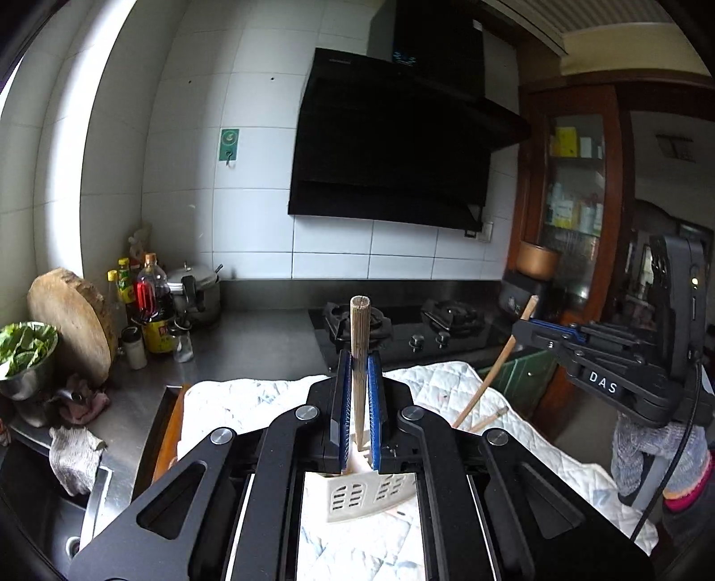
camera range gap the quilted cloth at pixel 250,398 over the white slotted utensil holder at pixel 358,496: 254 mm
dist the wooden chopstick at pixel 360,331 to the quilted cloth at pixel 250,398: 524 mm
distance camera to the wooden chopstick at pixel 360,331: 110 mm
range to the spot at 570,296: 1073 mm
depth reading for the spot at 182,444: 355 mm
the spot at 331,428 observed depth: 71 mm
